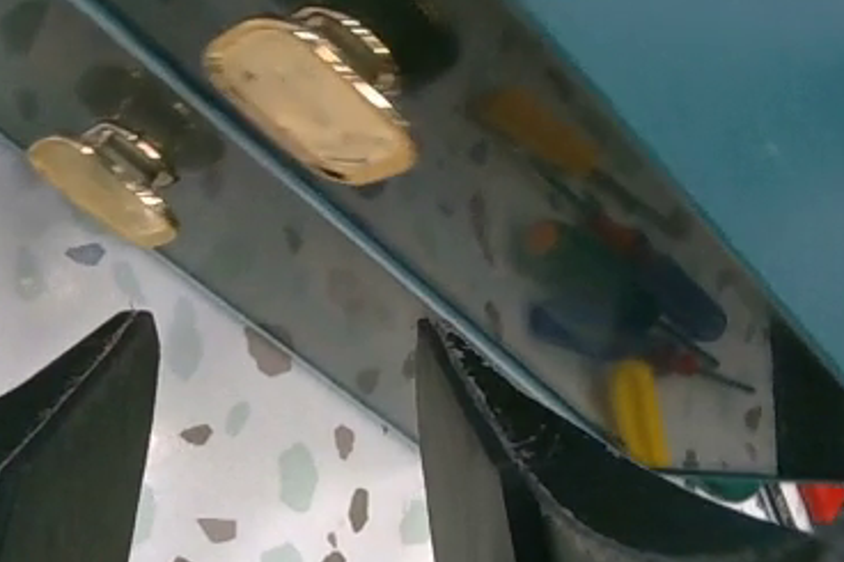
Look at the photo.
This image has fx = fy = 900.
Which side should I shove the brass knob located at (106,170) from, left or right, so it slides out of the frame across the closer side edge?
right
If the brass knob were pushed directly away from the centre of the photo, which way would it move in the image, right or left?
left
